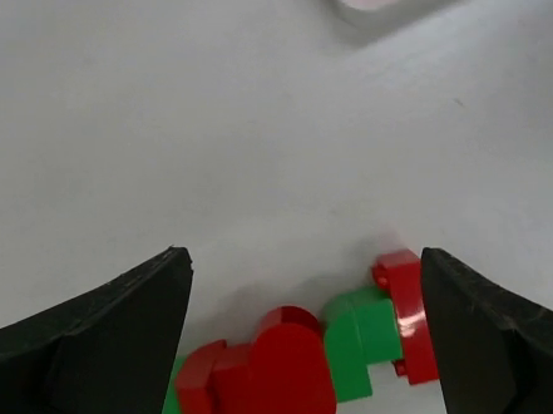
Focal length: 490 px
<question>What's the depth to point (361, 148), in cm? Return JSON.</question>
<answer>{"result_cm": 26.7}</answer>
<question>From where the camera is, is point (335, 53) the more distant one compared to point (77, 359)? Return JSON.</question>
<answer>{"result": true}</answer>
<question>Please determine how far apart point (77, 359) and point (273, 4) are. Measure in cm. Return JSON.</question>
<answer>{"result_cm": 22.7}</answer>
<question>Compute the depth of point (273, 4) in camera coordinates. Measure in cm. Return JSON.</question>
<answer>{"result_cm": 26.7}</answer>
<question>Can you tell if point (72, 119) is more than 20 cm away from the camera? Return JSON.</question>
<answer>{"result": true}</answer>
